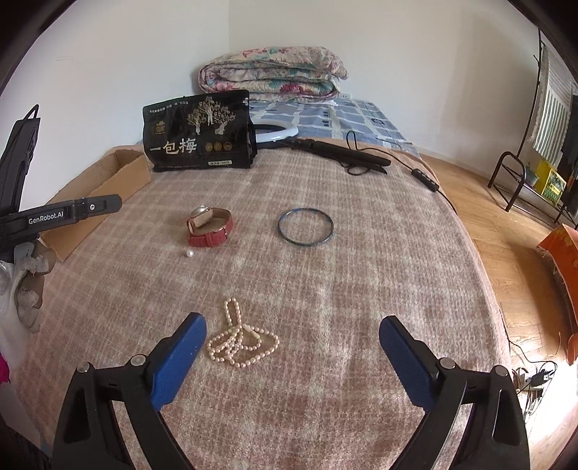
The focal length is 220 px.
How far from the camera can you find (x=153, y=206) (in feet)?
1.02

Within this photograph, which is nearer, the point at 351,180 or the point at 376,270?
the point at 376,270

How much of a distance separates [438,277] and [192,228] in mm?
318

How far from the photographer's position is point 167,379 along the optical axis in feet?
0.20

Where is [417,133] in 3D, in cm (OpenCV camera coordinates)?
(96.1, -89.1, 131.1)

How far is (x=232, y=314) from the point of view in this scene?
198 mm

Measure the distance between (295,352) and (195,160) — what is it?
38.3cm

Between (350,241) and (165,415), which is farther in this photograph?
(350,241)

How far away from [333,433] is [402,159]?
1.827 ft

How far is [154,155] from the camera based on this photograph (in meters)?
0.37

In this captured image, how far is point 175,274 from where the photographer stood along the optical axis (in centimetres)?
22.6

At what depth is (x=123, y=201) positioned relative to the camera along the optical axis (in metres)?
0.32

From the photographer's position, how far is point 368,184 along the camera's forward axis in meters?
0.36

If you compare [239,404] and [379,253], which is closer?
[239,404]

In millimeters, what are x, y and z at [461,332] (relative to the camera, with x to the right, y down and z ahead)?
(188, 89, 179)

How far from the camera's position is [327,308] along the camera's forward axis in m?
0.21

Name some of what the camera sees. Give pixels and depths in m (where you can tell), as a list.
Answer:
- pearl necklace [240,344]
- loose pearl [189,254]: 0.243 m

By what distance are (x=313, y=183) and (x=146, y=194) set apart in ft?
1.01
